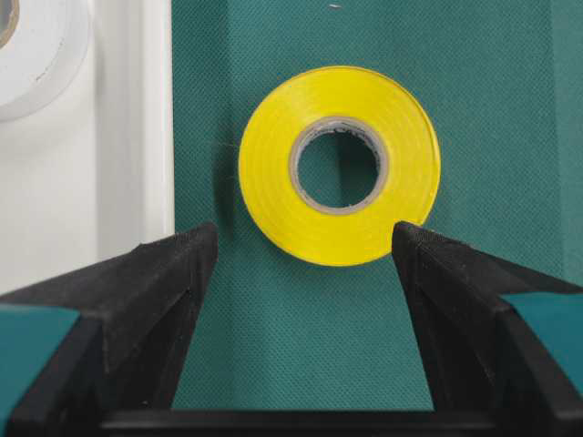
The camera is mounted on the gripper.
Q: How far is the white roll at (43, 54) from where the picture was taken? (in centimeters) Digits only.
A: 21.8
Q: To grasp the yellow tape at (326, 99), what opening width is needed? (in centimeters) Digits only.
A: 7.2
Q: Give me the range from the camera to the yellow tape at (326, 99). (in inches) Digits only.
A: 8.3
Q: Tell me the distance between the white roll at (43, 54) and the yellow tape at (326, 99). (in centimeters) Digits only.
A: 10.8
